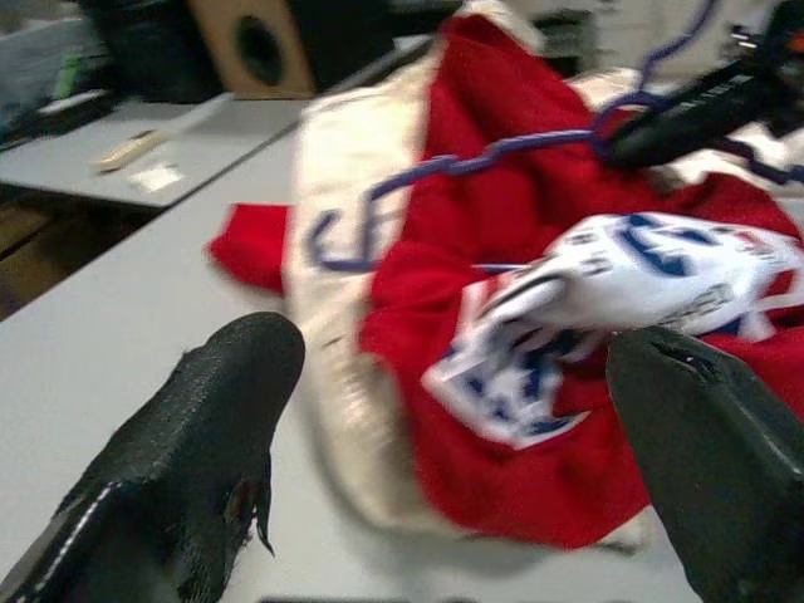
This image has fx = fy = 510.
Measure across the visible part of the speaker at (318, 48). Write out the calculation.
Physical span ≈ 32.8 cm
Endpoints: (207, 48), (392, 48)
Span in pixels = 392 - 207 = 185 px
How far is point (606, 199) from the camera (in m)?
0.267
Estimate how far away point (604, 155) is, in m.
0.272
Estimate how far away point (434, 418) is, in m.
0.190
